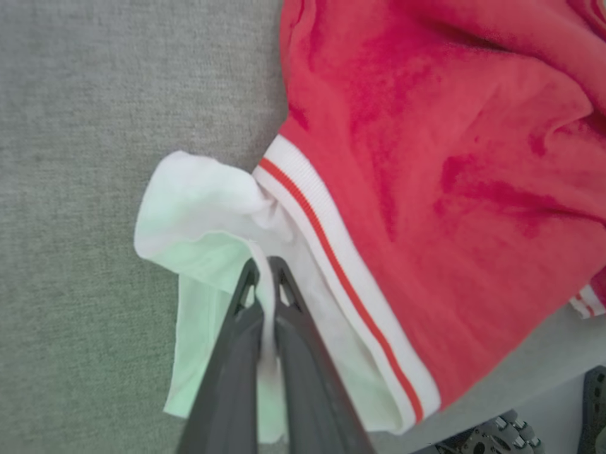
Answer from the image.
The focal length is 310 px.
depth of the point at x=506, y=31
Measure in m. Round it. 0.15 metres
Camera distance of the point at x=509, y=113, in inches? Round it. 6 inches
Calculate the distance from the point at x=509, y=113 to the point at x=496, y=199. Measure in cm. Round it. 5 centimetres
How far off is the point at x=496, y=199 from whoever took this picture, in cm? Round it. 16 centimetres
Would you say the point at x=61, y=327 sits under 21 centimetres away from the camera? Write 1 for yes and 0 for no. 1
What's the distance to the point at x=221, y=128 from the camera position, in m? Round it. 0.12 metres
